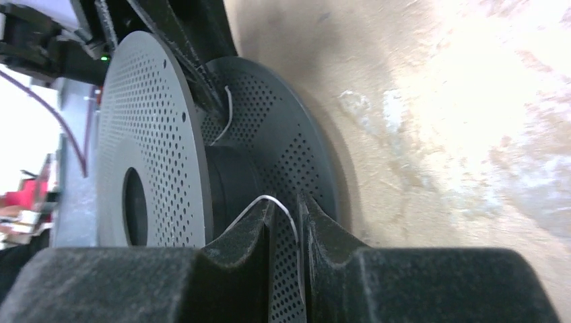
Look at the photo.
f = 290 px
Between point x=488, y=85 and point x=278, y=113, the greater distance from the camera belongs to point x=278, y=113.
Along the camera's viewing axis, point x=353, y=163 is 0.152 metres out.
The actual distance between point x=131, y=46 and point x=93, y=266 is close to 0.162 metres.
